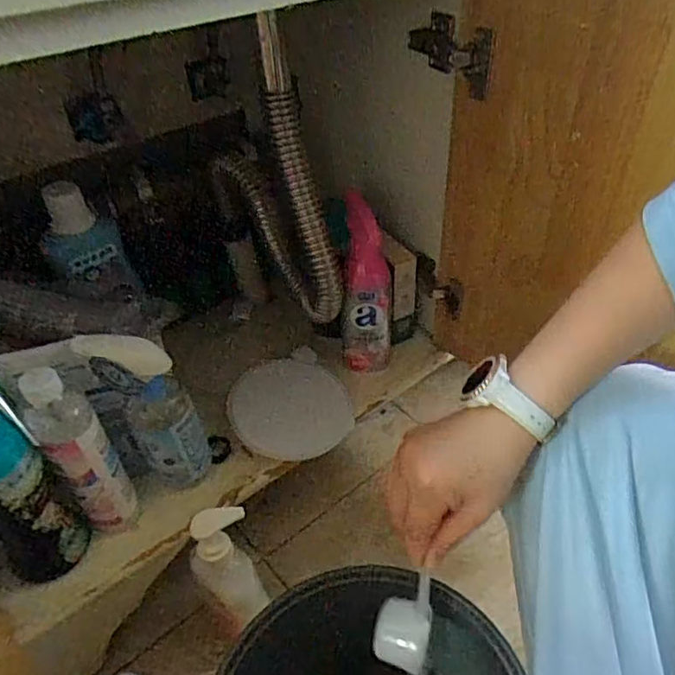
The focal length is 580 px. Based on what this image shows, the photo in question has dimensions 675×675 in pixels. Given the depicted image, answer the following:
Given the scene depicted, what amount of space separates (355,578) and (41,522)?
30.5cm

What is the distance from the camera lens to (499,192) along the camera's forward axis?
1.996 ft

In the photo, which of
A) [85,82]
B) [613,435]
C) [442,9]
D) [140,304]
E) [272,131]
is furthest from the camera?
[140,304]

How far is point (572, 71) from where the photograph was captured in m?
0.473

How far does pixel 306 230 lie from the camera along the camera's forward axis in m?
0.639

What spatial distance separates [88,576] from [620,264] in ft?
1.884

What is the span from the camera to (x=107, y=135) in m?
0.701

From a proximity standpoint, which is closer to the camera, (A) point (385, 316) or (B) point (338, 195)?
(B) point (338, 195)

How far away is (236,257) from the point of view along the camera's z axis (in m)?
0.808

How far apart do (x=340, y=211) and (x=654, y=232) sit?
1.145ft

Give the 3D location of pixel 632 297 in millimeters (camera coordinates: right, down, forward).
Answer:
(187, -25, 355)

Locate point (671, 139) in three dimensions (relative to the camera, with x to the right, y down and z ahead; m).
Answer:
(0.266, -0.158, 0.446)

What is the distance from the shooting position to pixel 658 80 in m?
0.431

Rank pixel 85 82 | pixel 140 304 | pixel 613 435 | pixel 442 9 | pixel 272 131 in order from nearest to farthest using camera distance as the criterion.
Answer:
pixel 613 435, pixel 442 9, pixel 272 131, pixel 85 82, pixel 140 304

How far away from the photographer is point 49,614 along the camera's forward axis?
1.888 ft

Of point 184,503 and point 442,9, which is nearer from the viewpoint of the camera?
point 442,9

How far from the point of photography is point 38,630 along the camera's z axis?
568 mm

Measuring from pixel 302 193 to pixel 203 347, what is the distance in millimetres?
247

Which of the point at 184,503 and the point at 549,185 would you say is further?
the point at 184,503

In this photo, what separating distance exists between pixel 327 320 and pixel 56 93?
0.384m

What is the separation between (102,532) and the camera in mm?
614

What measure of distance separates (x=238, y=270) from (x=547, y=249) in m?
0.421

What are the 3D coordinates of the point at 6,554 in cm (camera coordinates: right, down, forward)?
(-31.3, 20.6, 56.7)
